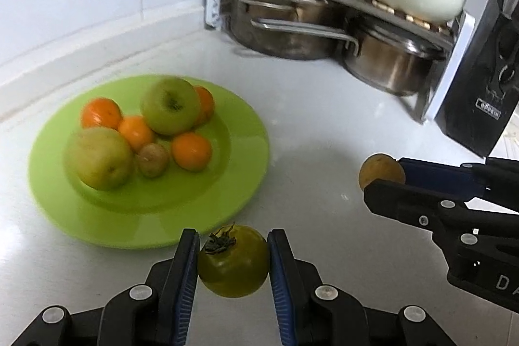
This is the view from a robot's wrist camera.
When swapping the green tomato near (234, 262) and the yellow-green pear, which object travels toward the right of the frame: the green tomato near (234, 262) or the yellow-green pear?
The yellow-green pear.
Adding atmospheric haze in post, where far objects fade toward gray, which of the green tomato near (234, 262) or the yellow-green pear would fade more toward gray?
The yellow-green pear.
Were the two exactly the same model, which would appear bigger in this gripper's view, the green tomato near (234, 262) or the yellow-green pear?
The green tomato.
